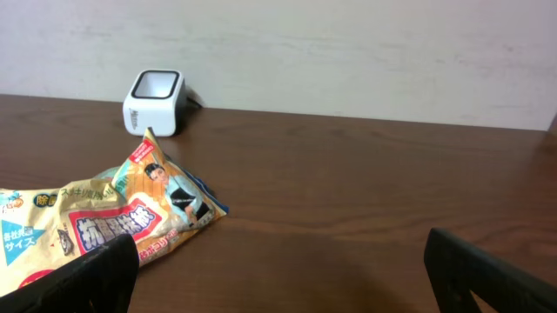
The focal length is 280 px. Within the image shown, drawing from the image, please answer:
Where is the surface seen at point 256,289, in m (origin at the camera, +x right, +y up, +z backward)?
(-0.018, -0.122, -0.254)

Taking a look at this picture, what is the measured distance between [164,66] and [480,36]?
597mm

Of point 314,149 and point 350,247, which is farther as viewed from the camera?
point 314,149

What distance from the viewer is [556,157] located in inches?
19.02

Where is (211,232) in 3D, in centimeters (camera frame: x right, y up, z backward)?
(-7.0, -8.5, -31.0)

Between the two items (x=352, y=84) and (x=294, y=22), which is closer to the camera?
(x=294, y=22)

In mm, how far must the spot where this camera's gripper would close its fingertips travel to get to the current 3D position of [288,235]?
222

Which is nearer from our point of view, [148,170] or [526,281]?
[526,281]

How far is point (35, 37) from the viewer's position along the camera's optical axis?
56.0 centimetres

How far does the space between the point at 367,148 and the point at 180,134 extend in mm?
328

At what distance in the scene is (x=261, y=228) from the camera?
0.318 meters

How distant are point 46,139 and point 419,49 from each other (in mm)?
671

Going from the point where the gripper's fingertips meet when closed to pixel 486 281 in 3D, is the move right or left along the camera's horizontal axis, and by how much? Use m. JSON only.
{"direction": "right", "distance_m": 0.052}

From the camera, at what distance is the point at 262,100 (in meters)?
0.591

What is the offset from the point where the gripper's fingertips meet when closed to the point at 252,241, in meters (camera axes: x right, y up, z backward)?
(-0.025, -0.057, -0.207)

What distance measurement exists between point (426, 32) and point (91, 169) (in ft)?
1.954

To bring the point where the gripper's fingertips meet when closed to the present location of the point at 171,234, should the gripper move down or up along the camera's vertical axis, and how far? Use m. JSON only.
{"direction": "down", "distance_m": 0.042}

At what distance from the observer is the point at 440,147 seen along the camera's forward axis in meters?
0.496

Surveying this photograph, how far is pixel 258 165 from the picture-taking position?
425mm

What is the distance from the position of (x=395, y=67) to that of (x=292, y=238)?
0.406 m

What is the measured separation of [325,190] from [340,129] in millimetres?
197

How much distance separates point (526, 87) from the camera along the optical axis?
53.8cm

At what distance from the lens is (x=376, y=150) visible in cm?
47.7

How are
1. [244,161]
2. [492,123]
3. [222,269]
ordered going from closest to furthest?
[222,269] < [244,161] < [492,123]

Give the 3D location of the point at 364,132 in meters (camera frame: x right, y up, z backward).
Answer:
(0.167, 0.043, -0.534)

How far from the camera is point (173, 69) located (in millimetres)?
571

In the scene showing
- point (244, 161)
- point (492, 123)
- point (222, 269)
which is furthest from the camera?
point (492, 123)
